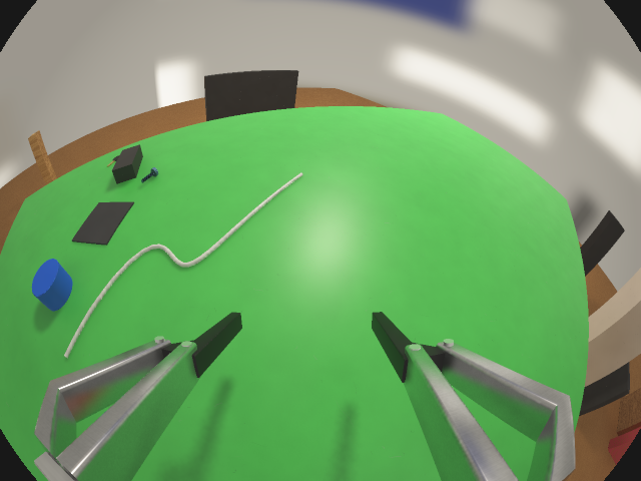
Pick the farther one: the tile near <102, 222> or pixel <345, 383>. Answer in a sentence. Answer: The tile near <102, 222> is farther.
How far is the cylinder near <64, 282> from where the picture was taken? A rough figure will do. Answer in a sentence. Answer: The cylinder near <64, 282> sits about 12 centimeters away.
Depth of the block near <127, 164> from the viewer? A rough figure will do. Tell me briefly. Answer: Depth: 25 centimeters.
what's the gap in depth from pixel <268, 331> to the bolt near <153, 173>
A rough figure will do. Answer in a sentence. Answer: I'd say 11 centimeters.
Which one is deeper in the image, pixel <360, 309> or pixel <289, 133>? Tell me briefly. Answer: Pixel <289, 133>.
